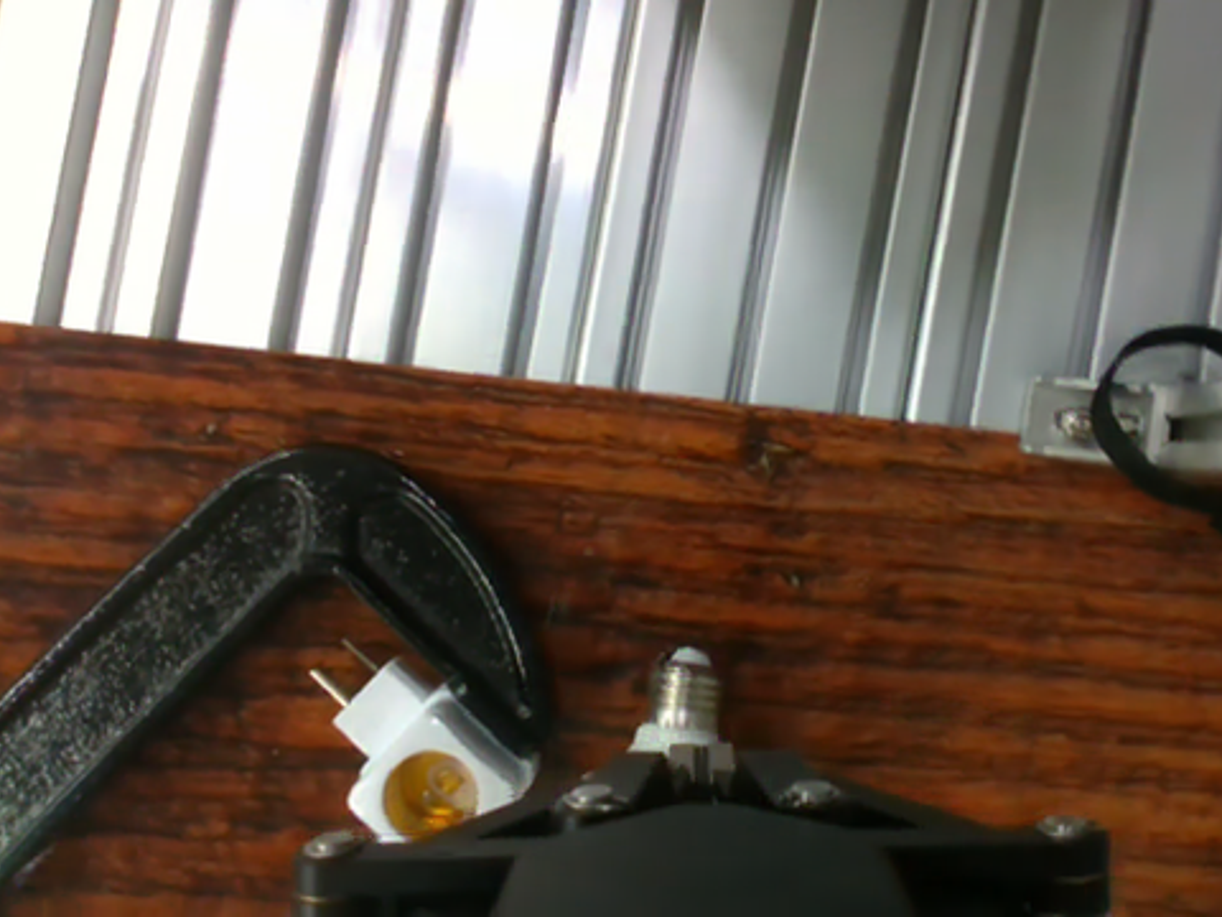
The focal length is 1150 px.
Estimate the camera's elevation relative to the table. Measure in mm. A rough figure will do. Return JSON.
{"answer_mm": 407}

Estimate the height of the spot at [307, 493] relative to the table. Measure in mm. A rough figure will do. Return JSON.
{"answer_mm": 16}

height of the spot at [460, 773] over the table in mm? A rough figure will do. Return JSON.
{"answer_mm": 29}

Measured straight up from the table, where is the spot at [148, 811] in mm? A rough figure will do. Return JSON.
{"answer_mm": 0}

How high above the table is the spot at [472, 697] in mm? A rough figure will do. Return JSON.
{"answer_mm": 20}

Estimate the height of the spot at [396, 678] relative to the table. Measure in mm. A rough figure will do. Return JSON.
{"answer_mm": 16}

